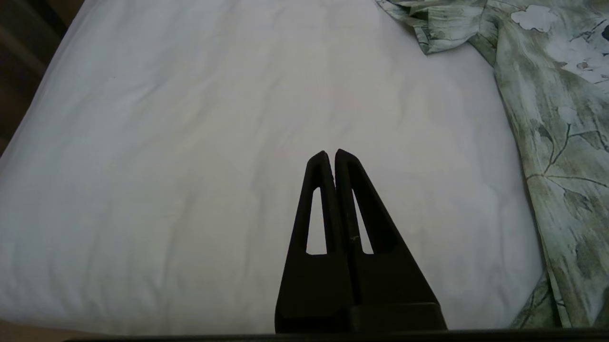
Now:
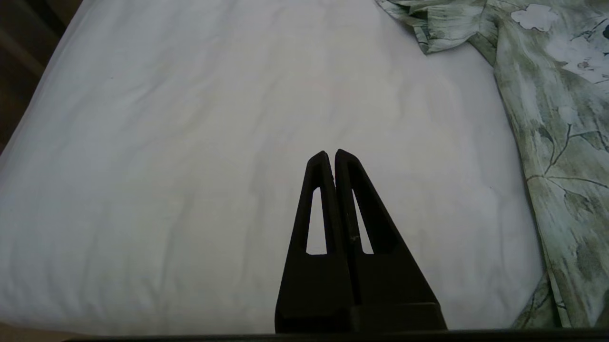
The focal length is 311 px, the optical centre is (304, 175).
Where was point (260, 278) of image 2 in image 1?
[261, 276]
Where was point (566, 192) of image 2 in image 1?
[565, 191]
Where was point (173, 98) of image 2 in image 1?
[175, 98]
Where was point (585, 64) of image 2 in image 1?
[584, 65]
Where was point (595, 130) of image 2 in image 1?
[595, 130]
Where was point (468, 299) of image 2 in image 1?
[468, 297]
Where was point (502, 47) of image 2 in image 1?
[502, 48]
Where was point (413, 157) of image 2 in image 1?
[414, 156]
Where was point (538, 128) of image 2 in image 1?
[538, 128]
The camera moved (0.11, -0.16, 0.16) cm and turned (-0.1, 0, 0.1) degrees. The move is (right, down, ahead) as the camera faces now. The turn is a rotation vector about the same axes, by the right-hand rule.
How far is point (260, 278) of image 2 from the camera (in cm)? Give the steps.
In image 1: (261, 276)
Lens distortion: small
Without the rotation = (261, 276) rotated by (0.1, 0, -0.1) degrees = (261, 275)
Shift in y = 275 - 278 = -3 px, too small to triangulate
Depth ~ 24.8 cm
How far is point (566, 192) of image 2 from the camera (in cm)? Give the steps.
In image 1: (565, 191)
Lens distortion: small
Without the rotation = (565, 191) rotated by (0.1, 0, -0.1) degrees = (565, 190)
Shift in y = 190 - 192 = -2 px, too small to triangulate
Depth ~ 23.6 cm
